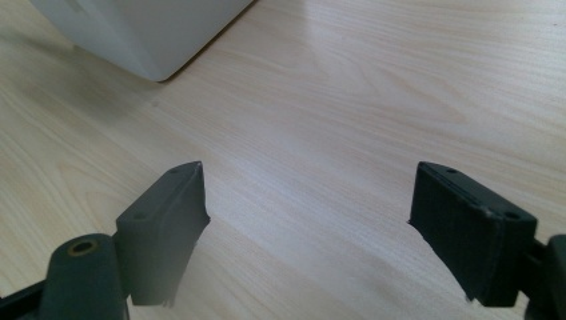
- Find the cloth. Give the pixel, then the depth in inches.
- I can't see the cloth here.
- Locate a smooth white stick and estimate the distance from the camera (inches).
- The camera can't see the smooth white stick from here.
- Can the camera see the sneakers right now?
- no
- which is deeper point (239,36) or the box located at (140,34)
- Seen from the camera, of point (239,36) and the box located at (140,34) the further one is point (239,36).
